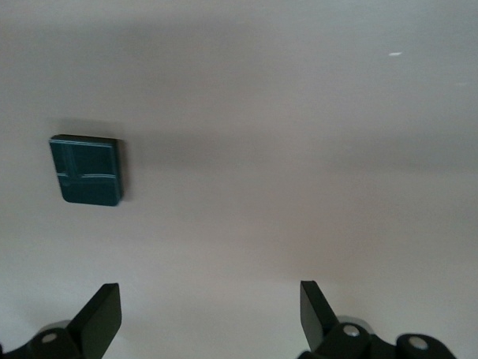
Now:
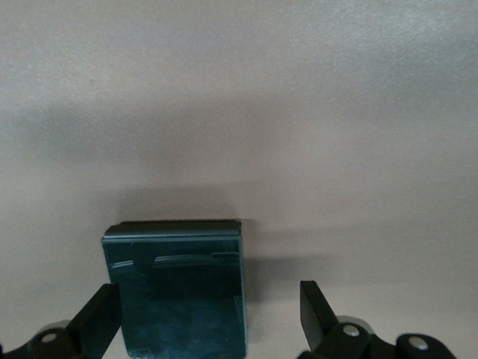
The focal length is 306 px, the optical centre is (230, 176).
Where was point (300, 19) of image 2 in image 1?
[138, 51]
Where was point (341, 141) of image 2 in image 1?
[160, 107]
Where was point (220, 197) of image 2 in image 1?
[108, 126]
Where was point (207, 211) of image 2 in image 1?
[102, 132]
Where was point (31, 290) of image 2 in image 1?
[17, 163]
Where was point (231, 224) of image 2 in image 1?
[111, 139]
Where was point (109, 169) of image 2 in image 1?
[55, 107]
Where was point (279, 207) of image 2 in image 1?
[135, 134]
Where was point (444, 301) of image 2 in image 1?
[214, 187]
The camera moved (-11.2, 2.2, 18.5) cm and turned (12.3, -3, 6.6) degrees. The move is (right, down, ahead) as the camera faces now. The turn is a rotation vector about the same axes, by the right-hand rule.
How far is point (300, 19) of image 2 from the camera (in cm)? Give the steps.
Match in image 1: (138, 51)
Lens distortion: small
With the camera's turn undone = (138, 51) rotated by (-12.3, 3, -6.6) degrees = (151, 133)
Disparity in x = 151 - 300 = -149 px
Pixels from centre = 151 - 230 = -79 px
Depth = (focal length * move right - pixels from centre * move ahead) / disparity = (306 * (-11.2) - (-79) * 18.5) / (-149) = (-3427.2 - (-1461.5)) / (-149) = -1965.7 / (-149) = 13.2 cm
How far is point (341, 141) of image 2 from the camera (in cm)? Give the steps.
Match in image 1: (160, 107)
Lens distortion: small
With the camera's turn undone = (160, 107) rotated by (-12.3, 3, -6.6) degrees = (175, 181)
Disparity in x = 175 - 341 = -166 px
Pixels from centre = 175 - 230 = -55 px
Depth = (focal length * move right - pixels from centre * move ahead) / disparity = (306 * (-11.2) - (-55) * 18.5) / (-166) = (-3427.2 - (-1017.5)) / (-166) = -2409.7 / (-166) = 14.5 cm
